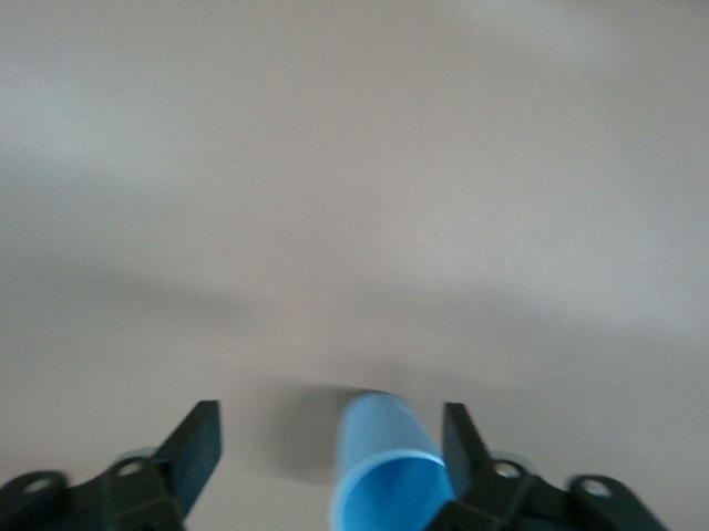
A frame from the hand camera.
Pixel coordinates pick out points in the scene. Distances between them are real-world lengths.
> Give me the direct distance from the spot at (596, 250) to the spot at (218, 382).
31.5 cm
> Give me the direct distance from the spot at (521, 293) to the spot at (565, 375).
8.1 cm
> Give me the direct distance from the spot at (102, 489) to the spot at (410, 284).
25.7 cm
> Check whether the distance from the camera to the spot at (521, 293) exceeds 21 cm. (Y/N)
Y
